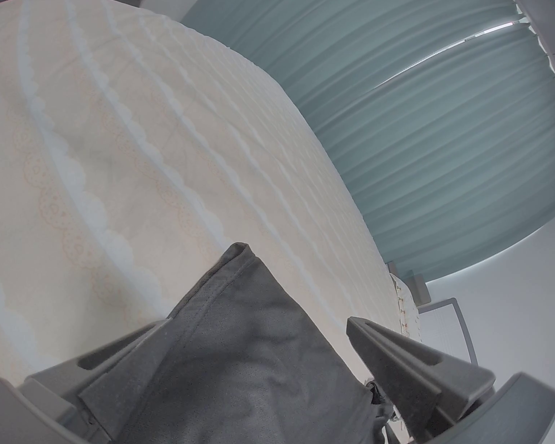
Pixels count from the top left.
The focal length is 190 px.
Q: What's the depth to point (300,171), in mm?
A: approximately 441 mm
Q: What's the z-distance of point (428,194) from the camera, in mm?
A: approximately 1207 mm
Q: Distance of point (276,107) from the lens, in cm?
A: approximately 58.8 cm
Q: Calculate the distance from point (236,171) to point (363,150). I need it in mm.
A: approximately 1308 mm
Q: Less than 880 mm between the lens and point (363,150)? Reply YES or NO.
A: NO
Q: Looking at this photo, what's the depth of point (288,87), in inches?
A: approximately 47.8 in
